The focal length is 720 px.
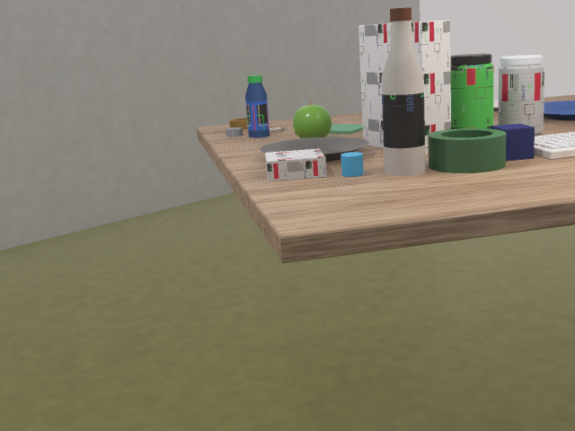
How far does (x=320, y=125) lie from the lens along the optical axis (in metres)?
1.352

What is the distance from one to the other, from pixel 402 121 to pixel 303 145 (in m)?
0.311

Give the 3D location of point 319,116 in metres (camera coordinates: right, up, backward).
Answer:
(0.060, 0.187, -1.352)

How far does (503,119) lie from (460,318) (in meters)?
1.677

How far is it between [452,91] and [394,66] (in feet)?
0.800

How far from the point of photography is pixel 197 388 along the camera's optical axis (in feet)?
7.984

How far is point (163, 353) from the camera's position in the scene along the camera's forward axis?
107.28 inches

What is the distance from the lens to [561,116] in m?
1.424

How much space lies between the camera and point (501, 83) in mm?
1279

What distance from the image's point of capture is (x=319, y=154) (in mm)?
1056

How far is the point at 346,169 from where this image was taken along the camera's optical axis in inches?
40.70

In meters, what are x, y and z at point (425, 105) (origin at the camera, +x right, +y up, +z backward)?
(0.222, 0.177, -1.145)

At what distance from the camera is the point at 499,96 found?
4.238ft

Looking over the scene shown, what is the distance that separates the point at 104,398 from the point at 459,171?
177.4 cm

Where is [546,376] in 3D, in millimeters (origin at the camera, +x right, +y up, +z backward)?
(851, -530, -2321)

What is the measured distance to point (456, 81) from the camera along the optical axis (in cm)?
118.2

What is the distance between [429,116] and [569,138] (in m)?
0.226

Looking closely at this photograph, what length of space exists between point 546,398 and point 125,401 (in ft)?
4.419
